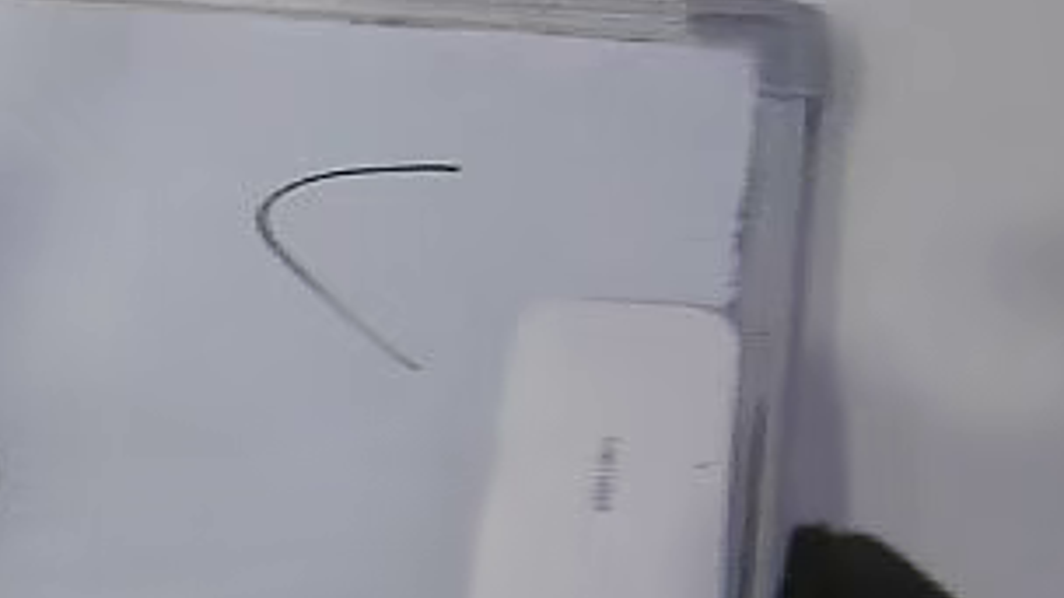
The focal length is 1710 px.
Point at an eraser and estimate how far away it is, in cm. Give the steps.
Position in the image: (607, 522)
Edges: (481, 521), (732, 539)
Span in the image = √((732 − 481)² + (539 − 521)²) = 252 px
Actual span ≈ 6.2 cm
Depth = focal length × actual span / span in the image = 1710 × 6.2 / 252 = 42.1 cm
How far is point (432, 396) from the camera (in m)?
0.505
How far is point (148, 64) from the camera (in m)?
0.617
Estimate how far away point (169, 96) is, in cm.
60.4
